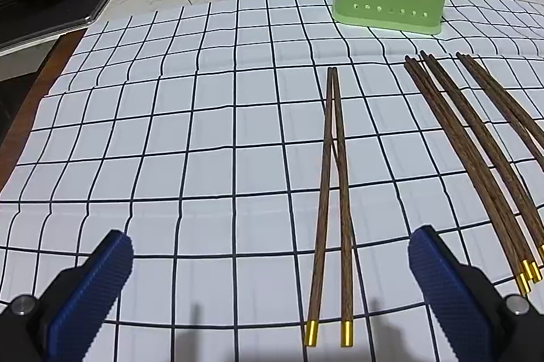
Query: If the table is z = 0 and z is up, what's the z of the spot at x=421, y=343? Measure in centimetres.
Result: 0.0
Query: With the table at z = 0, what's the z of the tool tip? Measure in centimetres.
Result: 9.0
